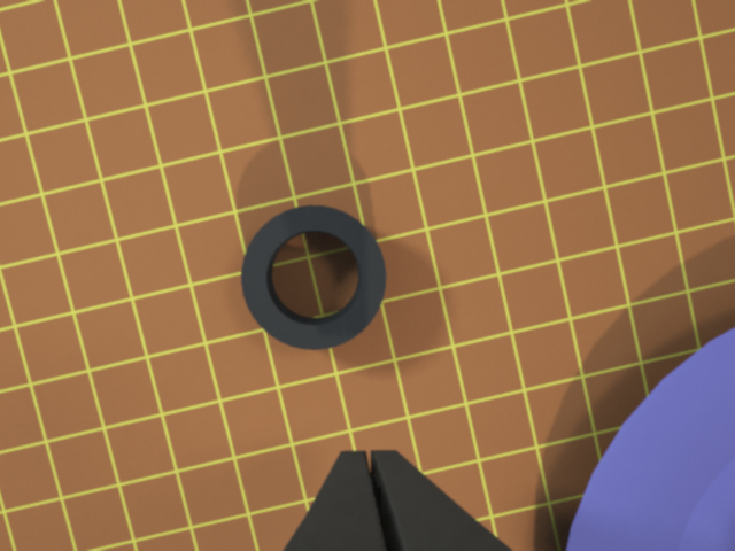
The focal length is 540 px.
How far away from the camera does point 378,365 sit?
0.204 m

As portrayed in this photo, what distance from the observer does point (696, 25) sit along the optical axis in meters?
0.205

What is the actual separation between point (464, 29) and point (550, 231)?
0.263 feet

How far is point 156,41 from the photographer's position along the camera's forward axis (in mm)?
192

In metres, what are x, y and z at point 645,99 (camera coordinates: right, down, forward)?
(0.102, -0.064, 0.206)

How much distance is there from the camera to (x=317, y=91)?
0.197m

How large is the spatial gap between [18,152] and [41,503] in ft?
0.433

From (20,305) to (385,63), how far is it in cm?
16.2

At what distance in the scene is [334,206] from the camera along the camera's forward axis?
7.87 inches

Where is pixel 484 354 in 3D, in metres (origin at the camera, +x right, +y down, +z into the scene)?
(0.043, 0.030, 0.207)

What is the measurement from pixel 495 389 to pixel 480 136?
0.310 feet

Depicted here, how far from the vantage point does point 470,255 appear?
20.4 cm

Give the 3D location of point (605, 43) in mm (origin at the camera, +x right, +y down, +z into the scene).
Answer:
(86, -85, 204)

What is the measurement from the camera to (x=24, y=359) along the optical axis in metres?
0.195

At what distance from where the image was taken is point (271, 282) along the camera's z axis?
0.640 feet

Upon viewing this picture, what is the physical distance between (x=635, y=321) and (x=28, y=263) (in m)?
0.227

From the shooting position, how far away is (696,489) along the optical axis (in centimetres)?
20.9
